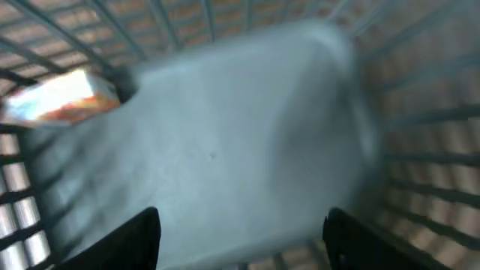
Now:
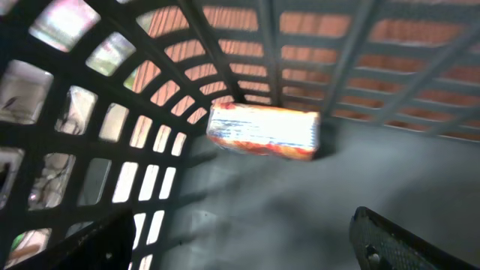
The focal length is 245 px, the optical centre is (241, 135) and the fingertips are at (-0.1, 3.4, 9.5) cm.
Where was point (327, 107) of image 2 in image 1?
[100, 61]
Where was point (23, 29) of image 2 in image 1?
out of view
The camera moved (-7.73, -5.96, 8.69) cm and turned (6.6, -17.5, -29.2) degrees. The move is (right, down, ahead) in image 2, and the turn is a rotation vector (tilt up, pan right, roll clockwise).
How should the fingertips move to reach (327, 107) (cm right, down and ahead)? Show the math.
Match in image 1: (100, 61)
Lens distortion: small
Corrected for the turn = (100, 61) rotated by (-6.6, 17.5, 29.2) degrees = (226, 61)
Disparity in x = 226 - 327 = -101 px
Pixels from centre = 226 - 241 = -15 px
Depth = (focal length × move right - pixels from centre × move ahead) / disparity = (245 × (-7.73) - (-15) × 8.69) / (-101) = (-1893.85 - (-130.35)) / (-101) = -1763.5 / (-101) = 17.5 cm
Right of the camera = (x - centre x) × depth / focal length = (327 - 241) × 17.5 / 245 = 6.1 cm
Down from the camera = (y - centre y) × depth / focal length = (107 - 135) × 17.5 / 245 = -2.0 cm
Offset = (right, down, depth) - fingertips = (6.1, -2.0, 17.5) - (-0.1, 3.4, 9.5) = (6.2, -5.4, 8.0) cm
Is that point where the fingertips would close? no
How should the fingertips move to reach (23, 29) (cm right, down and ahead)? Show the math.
Match in image 1: out of view, so can't triangulate
Depth by eye ≈ 8.1 cm
Right of the camera = (x - centre x) × depth / focal length = (23 - 241) × 8.1 / 245 = -7.2 cm
Down from the camera = (y - centre y) × depth / focal length = (29 - 135) × 8.1 / 245 = -3.5 cm
Offset = (right, down, depth) - fingertips = (-7.2, -3.5, 8.1) - (-0.1, 3.4, 9.5) = (-7.1, -6.9, -1.4) cm
Is that point where the fingertips would close? no
